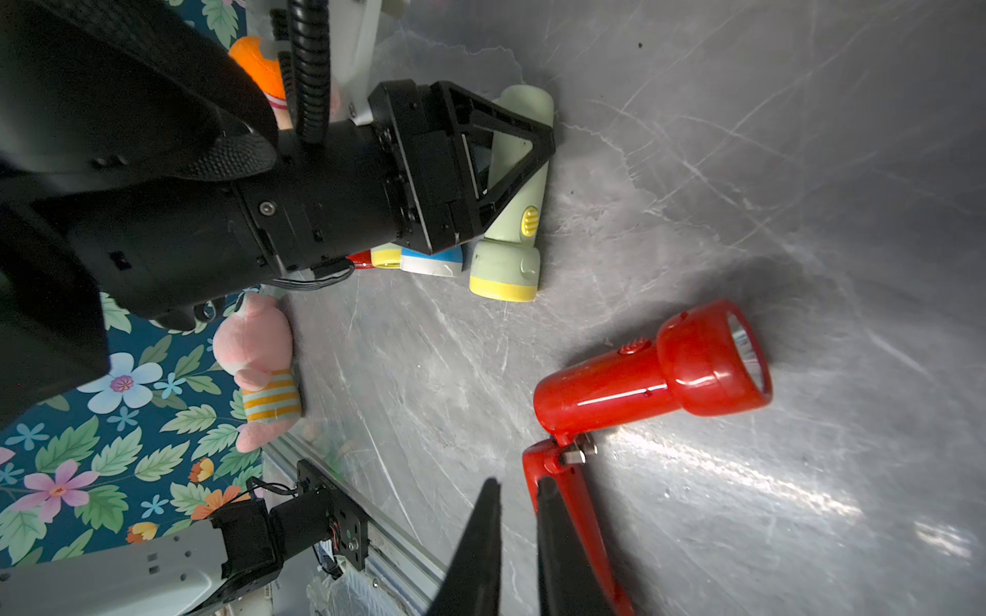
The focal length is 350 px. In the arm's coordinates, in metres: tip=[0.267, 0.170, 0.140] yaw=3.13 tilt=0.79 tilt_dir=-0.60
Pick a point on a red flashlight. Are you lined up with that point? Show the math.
Red flashlight: pixel (641, 383)
Going straight down, the gripper lands at: (638, 403)
Gap right in the image: about 0.001 m
Gap up in the image: about 0.009 m
Image right, in the arm's axes = (cos(yaw), sin(yaw)) = (cos(3.13), sin(3.13)) = (-1.000, 0.012)
Image up, in the arm's axes = (-sin(yaw), cos(yaw)) = (-0.012, -1.000)
Move = gap right * image right + gap up * image up = 0.001 * (-1.000, 0.012) + 0.009 * (-0.012, -1.000) = (-0.001, -0.009) m
Goal = tip + move = (0.267, 0.170) + (-0.001, -0.009) = (0.266, 0.161) m
Length of the move = sqrt((-0.001)^2 + (-0.009)^2) = 0.009 m
Lined up (within 0.02 m)? 0.009 < 0.02, so yes
